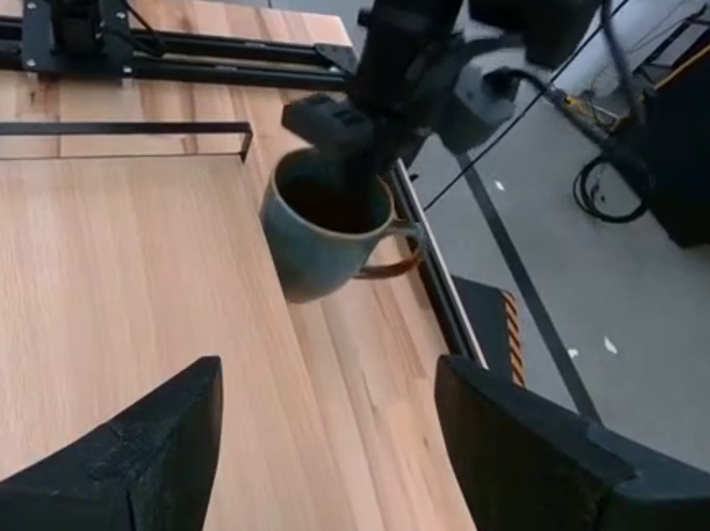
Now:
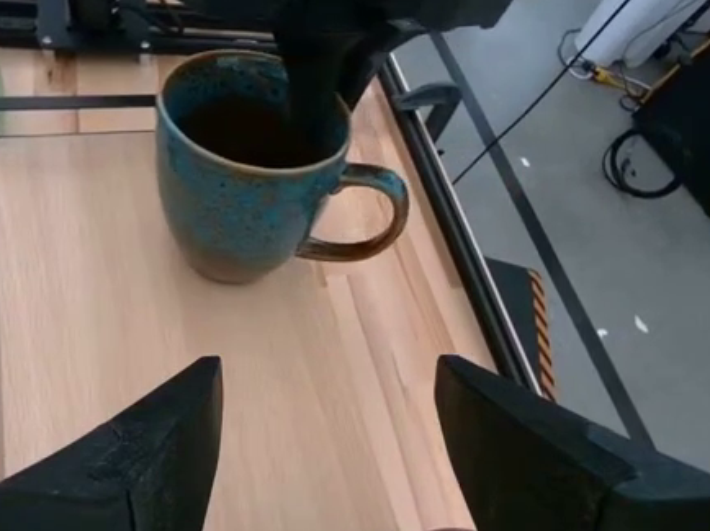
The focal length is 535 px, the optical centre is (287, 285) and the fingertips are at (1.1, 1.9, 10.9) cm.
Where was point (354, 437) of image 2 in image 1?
[319, 452]
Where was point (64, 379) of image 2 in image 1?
[39, 396]
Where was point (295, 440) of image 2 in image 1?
[263, 455]
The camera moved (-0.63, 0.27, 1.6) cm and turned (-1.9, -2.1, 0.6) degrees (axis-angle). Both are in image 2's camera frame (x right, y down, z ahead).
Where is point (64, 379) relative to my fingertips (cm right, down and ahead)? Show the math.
Match in image 1: (39, 396)
Lens distortion: small
With the camera's turn undone = (39, 396) rotated by (1.9, 2.1, -0.6) degrees = (65, 378)
Parallax in x = 65 - 64 = 1 px, too small to triangulate
Depth ≈ 29.5 cm
Right of the camera = (x - centre x) · depth / focal length = (64 - 287) · 29.5 / 535 = -12.3 cm
Down from the camera = (y - centre y) · depth / focal length = (379 - 285) · 29.5 / 535 = 5.2 cm
Offset = (right, down, depth) - fingertips = (-12.3, 5.2, 29.5) - (1.1, 1.9, 10.9) = (-13.4, 3.3, 18.6) cm
If I closed now, would that point be between the fingertips? no
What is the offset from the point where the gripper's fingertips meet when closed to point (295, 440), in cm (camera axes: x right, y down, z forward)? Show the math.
Match in image 1: (263, 455)
Lens distortion: small
With the camera's turn undone = (263, 455) rotated by (1.9, 2.1, -0.6) degrees = (284, 436)
Parallax in x = 284 - 295 = -11 px
Pixels from centre = 284 - 287 = -3 px
Depth = (focal length · move right - pixels from centre · move ahead) / parallax = (535 · (-0.63) - (-3) · 1.6) / (-11) = (-337.05 - (-4.8)) / (-11) = -332.25 / (-11) = 30.2 cm
Right of the camera = (x - centre x) · depth / focal length = (295 - 287) · 30.2 / 535 = 0.5 cm
Down from the camera = (y - centre y) · depth / focal length = (440 - 285) · 30.2 / 535 = 8.7 cm
Offset = (right, down, depth) - fingertips = (0.5, 8.7, 30.2) - (1.1, 1.9, 10.9) = (-0.6, 6.8, 19.3) cm
If I closed now, would that point be between the fingertips? no
